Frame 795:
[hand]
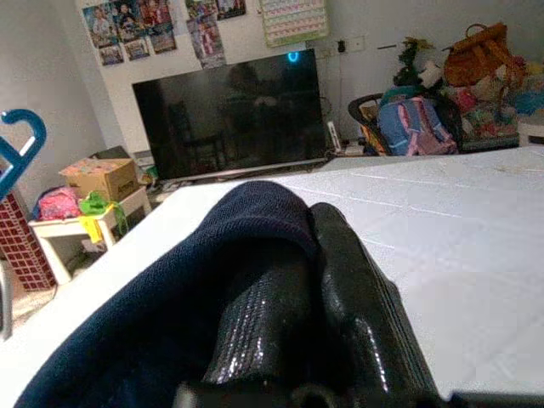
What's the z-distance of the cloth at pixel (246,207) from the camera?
Roughly 79 millimeters.

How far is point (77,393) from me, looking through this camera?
About 71 millimeters.

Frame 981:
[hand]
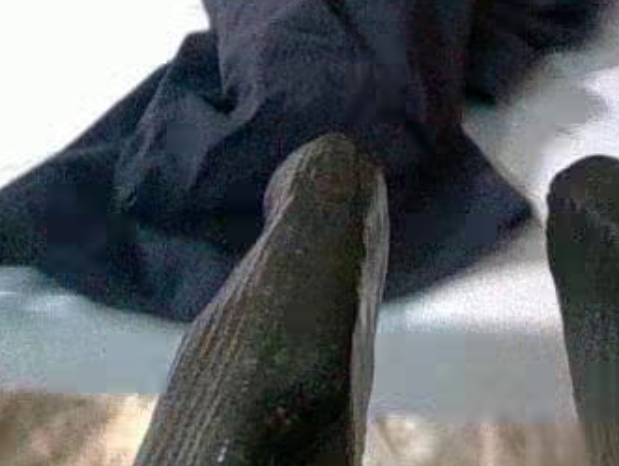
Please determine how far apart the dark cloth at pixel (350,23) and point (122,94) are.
Around 103 millimeters, point to point.

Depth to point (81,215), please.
I'd say 233 millimeters.

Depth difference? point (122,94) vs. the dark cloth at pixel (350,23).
The gap is 58 millimeters.

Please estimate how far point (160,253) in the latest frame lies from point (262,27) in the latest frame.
My estimate is 76 millimeters.

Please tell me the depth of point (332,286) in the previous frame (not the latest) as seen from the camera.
63 millimeters, roughly.

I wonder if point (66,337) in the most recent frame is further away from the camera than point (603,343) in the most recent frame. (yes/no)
yes

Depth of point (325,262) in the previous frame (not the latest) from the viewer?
Looks like 69 millimeters.

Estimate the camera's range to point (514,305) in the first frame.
Around 268 millimeters.

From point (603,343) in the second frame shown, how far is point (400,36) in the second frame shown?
Straight line: 180 millimeters.

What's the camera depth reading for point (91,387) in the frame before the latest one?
I'd say 72 millimeters.

